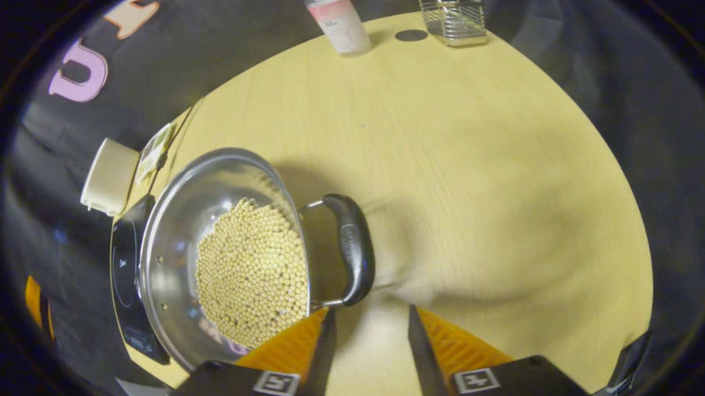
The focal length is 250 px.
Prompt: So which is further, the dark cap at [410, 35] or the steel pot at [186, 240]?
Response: I think the dark cap.

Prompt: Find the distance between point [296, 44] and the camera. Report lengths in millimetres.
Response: 429 mm.

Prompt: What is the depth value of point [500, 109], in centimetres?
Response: That's 22.3 cm.

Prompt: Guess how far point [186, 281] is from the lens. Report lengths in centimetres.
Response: Somewhere near 26.3 cm.

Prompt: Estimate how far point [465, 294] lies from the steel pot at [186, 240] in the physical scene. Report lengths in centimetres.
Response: Roughly 34.2 cm in a straight line.

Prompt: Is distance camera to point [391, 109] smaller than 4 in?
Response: Nope.

